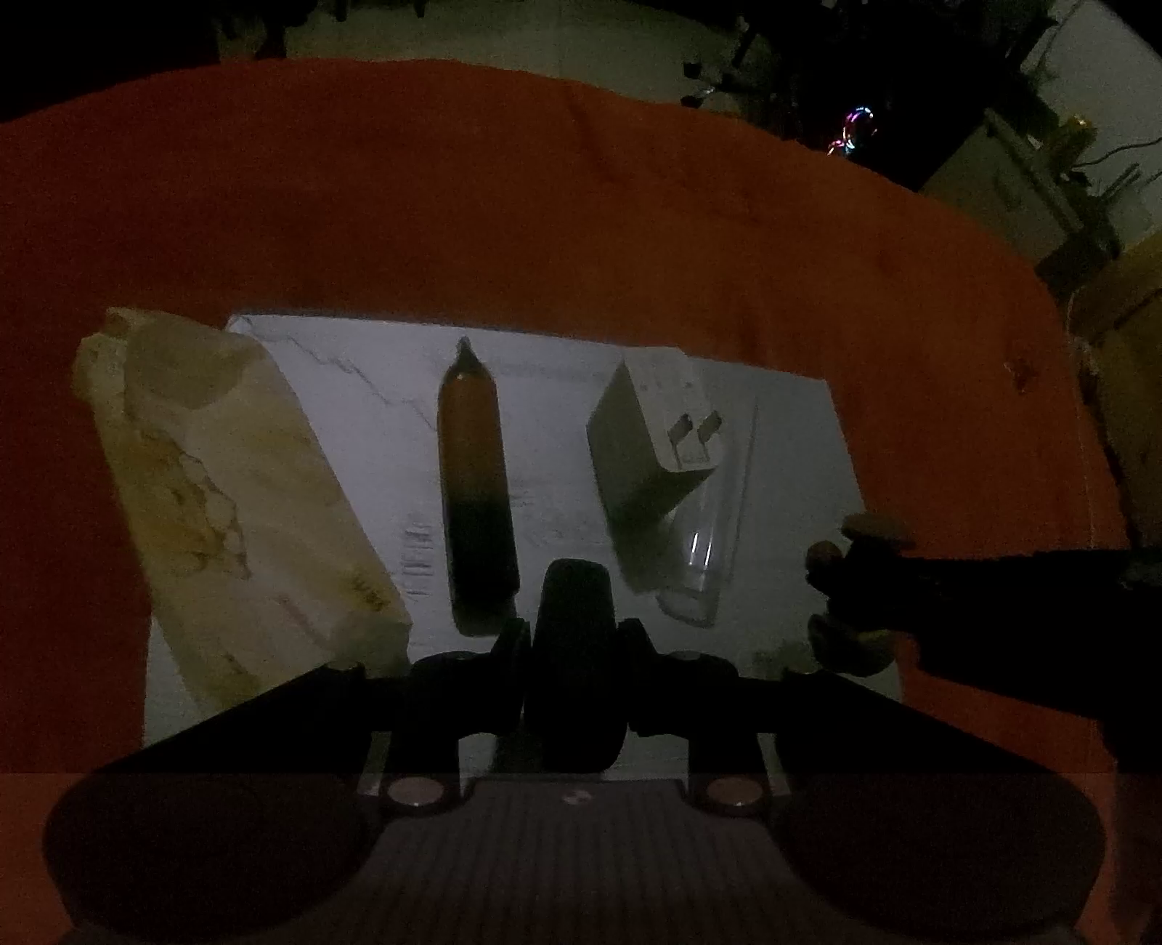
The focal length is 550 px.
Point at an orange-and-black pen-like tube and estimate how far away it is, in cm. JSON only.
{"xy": [478, 516], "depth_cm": 19.8}
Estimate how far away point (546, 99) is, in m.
0.418
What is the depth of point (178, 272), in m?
0.268
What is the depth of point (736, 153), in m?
0.446
